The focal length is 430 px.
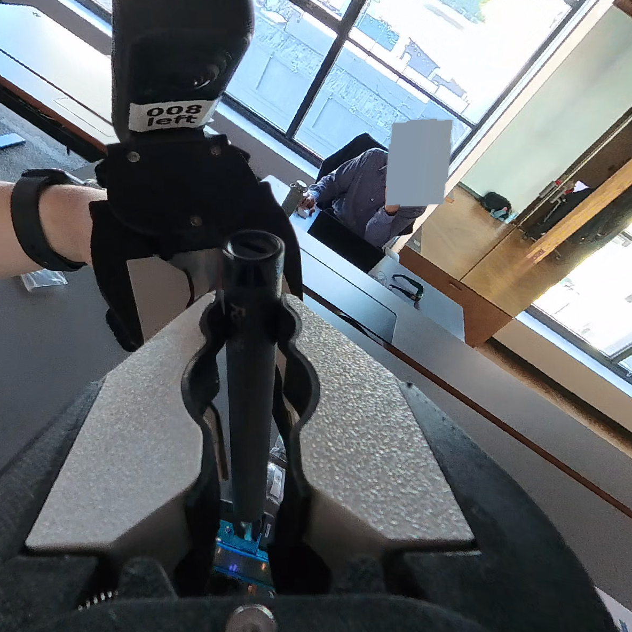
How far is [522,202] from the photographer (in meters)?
3.05

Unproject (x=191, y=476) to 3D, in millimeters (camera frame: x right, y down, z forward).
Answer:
(-22, 27, 70)

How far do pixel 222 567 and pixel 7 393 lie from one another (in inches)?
9.29

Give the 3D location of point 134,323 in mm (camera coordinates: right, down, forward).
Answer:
(-77, 3, 173)

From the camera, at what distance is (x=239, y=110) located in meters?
3.61

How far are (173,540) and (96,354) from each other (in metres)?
0.38

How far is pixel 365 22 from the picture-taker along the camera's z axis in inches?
124.69

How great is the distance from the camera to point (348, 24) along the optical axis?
10.417 ft

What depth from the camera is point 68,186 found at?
0.854 ft

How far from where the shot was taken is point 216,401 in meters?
0.40

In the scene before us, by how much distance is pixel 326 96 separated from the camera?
3.46 metres

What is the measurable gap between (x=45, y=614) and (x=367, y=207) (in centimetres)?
237.5

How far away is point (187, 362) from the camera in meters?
0.10

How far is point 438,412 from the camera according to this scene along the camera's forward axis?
0.09 metres

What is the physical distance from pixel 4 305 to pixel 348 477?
0.43 metres

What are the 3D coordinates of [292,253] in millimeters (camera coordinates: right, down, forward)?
(-13, -30, 210)

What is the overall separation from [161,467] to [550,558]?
61 millimetres
